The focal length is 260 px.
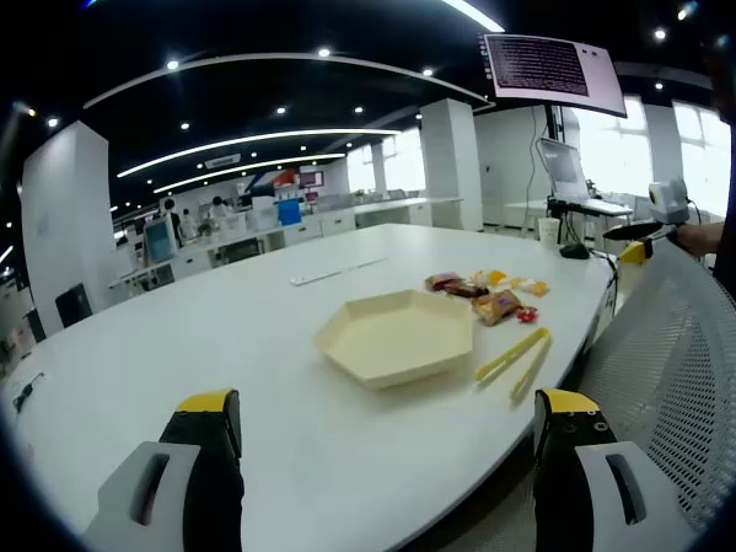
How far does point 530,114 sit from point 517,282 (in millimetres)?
4712

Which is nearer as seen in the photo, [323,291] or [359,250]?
[323,291]

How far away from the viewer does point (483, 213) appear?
4.696 meters

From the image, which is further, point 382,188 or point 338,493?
point 382,188

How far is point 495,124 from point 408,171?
6.892 feet

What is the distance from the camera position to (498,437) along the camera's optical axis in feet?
0.563

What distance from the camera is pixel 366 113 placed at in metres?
4.432

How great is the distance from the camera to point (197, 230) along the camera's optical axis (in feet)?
15.115

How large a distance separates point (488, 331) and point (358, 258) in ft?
1.734

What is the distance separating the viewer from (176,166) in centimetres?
446.7

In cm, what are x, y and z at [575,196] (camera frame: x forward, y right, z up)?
(74.2, 80.7, 32.2)

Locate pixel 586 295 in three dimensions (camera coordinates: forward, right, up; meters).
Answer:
(0.357, 0.407, -0.035)

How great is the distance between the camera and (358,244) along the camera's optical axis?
1.032 metres

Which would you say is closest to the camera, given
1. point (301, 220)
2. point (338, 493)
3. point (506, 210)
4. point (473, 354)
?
point (338, 493)

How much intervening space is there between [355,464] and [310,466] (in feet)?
0.131

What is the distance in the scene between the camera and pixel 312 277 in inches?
26.90

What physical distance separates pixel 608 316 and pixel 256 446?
64.2 centimetres

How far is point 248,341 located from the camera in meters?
0.397

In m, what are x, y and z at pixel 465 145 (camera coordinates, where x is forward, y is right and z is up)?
(3.804, 1.614, 2.233)

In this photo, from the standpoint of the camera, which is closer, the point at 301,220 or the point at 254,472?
the point at 254,472

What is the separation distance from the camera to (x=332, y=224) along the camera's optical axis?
265.9cm

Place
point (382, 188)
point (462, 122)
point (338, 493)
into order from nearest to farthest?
point (338, 493), point (462, 122), point (382, 188)

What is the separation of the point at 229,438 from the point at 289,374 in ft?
0.817
